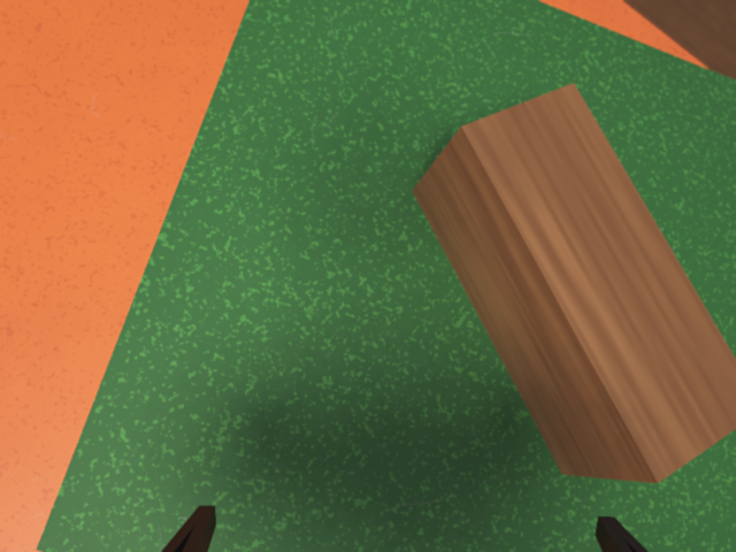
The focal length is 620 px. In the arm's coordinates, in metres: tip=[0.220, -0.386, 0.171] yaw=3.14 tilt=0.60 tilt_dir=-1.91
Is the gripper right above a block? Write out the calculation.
Block: pixel (580, 292)
Going straight down, the gripper lands at: (326, 487)
Offset right in the picture ≈ 0.075 m
Offset up in the picture ≈ 0.068 m
Picture right, in the arm's axes = (cos(yaw), sin(yaw)) = (cos(3.14), sin(3.14)) = (-1.000, 0.002)
Picture up, in the arm's axes = (-sin(yaw), cos(yaw)) = (-0.002, -1.000)
Move = offset right * picture right + offset up * picture up = 0.075 * (-1.000, 0.002) + 0.068 * (-0.002, -1.000) = (-0.075, -0.068) m
Goal = tip + move = (0.220, -0.386) + (-0.075, -0.068) = (0.145, -0.454) m
Distance to move = sqrt((-0.075)^2 + (-0.068)^2) = 0.101 m
Lined up (within 0.02 m)? 0.101 >= 0.02, so no
